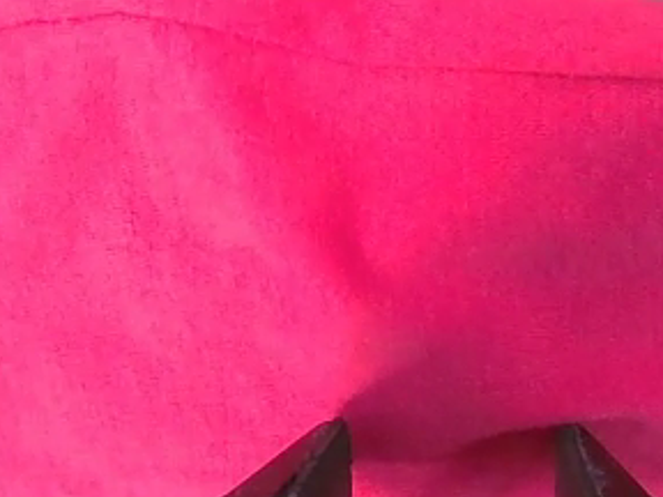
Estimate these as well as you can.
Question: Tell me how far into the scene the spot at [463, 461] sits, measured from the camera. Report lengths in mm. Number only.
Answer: 150

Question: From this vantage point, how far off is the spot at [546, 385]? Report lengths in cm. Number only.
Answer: 14.1

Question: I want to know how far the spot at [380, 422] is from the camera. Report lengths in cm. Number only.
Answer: 14.9

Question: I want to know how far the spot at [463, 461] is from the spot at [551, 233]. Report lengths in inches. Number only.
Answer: 1.7

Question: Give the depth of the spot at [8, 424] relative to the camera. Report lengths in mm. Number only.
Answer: 167

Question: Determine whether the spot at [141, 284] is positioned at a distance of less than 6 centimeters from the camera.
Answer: Nope.

